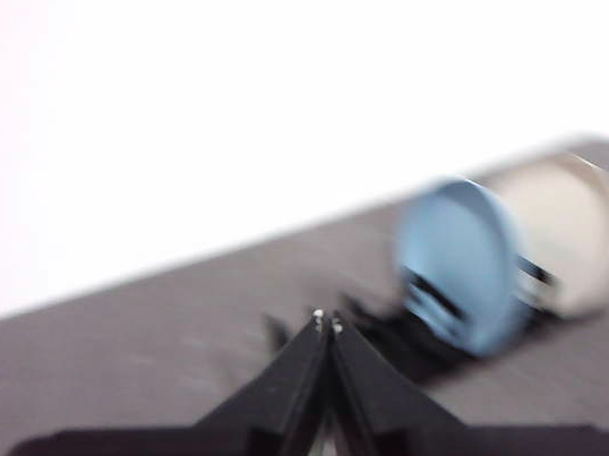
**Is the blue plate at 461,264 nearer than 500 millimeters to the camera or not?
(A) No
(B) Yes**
A

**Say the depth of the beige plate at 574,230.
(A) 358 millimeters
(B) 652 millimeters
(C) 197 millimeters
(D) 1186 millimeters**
B

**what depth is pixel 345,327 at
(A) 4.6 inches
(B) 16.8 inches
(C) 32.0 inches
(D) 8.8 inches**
A

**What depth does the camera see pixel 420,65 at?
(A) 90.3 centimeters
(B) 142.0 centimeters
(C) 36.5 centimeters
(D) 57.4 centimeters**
A

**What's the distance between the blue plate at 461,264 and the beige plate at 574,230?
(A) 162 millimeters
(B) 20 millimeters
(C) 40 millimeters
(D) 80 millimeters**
A

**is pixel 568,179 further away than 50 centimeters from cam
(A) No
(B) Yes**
B

